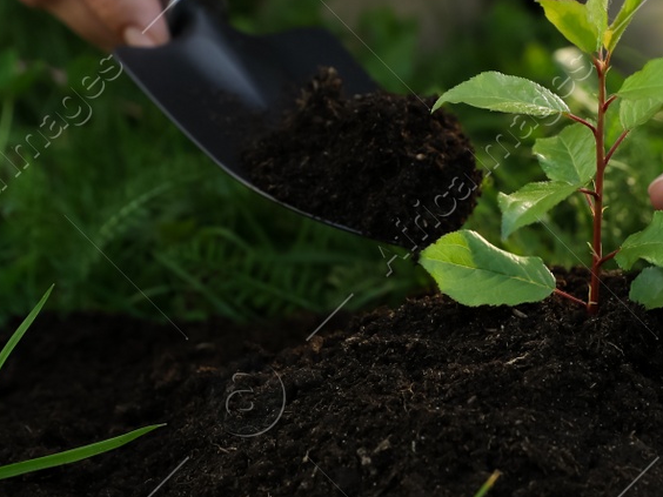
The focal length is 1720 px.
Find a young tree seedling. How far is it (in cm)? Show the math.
Pixel: (581, 169)
Edge pixels: (570, 0), (596, 309)
Size in pixels = sqrt((596 - 570)^2 + (309 - 0)^2) = 310 px
Actual size: about 10.3 cm
Distance = focal length * actual size / size in pixels = 1720 * 10.3 / 310 = 57.1 cm
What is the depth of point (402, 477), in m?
0.549
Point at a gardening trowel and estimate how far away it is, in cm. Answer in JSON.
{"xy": [220, 53], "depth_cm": 67.9}
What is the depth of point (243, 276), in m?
0.717
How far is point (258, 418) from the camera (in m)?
0.588
